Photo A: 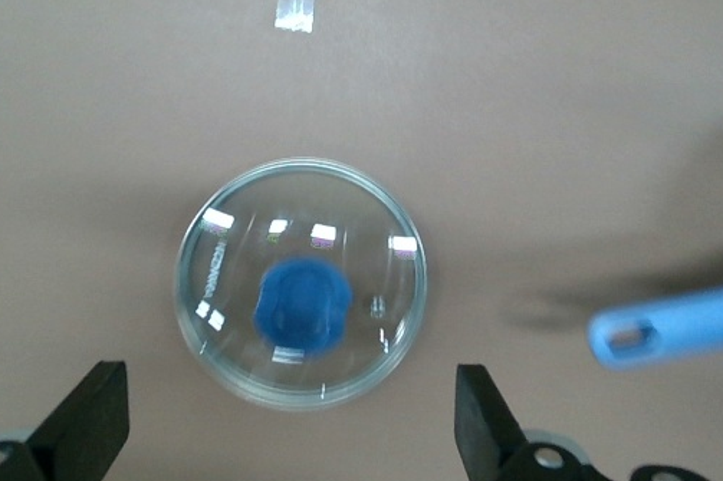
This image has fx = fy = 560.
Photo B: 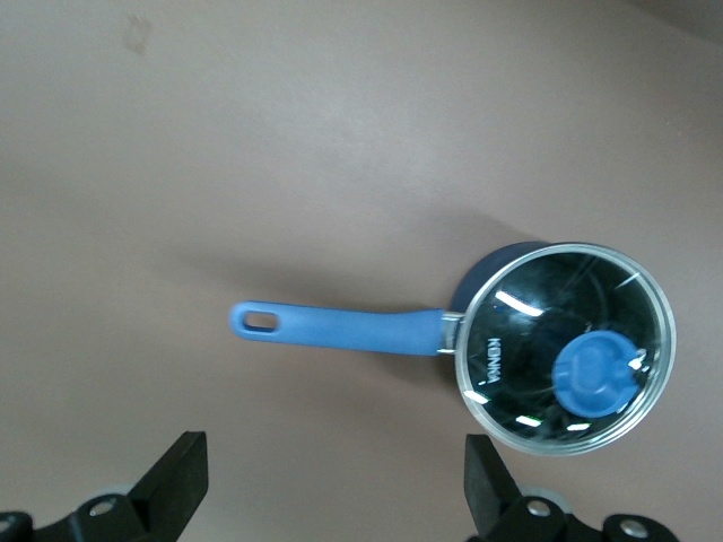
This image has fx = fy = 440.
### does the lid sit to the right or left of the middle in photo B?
right

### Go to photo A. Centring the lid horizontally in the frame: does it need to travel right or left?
right

